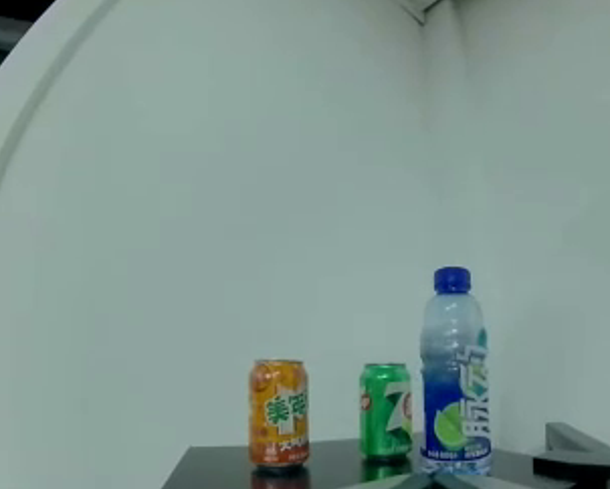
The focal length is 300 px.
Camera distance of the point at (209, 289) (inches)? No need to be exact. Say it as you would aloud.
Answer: twenty-one inches
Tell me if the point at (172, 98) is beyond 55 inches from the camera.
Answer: no
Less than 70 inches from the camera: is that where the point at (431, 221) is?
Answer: yes
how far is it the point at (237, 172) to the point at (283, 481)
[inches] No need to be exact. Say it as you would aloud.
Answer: twenty inches
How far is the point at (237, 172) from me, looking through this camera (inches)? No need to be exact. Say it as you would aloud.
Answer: twenty-four inches
